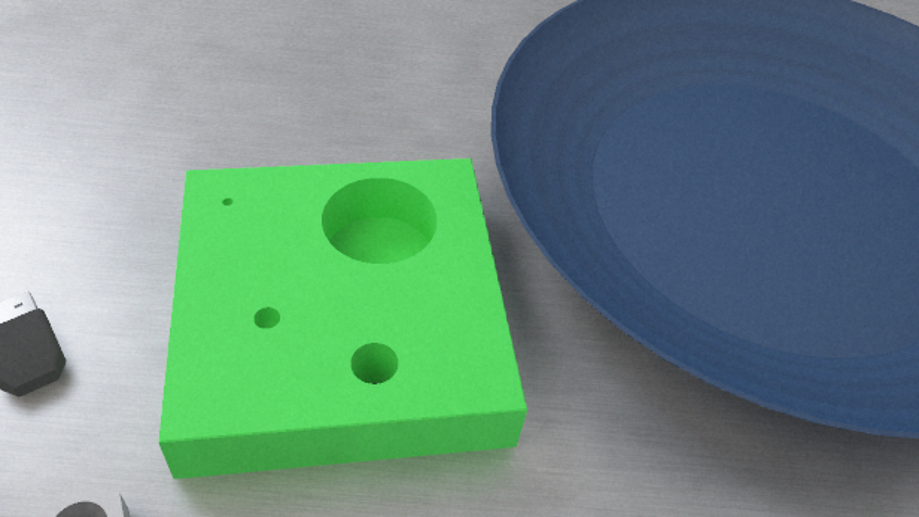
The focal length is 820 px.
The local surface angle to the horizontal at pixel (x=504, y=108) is 49 degrees.
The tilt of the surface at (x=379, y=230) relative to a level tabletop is 0 degrees.
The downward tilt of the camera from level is 51 degrees.
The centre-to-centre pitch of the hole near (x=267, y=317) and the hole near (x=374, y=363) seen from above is 4.1 cm.
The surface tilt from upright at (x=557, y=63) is 55 degrees.
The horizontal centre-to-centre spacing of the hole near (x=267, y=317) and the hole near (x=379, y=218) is 6.0 cm.
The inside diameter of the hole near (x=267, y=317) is 0.9 cm.
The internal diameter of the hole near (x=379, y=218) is 4.4 cm.
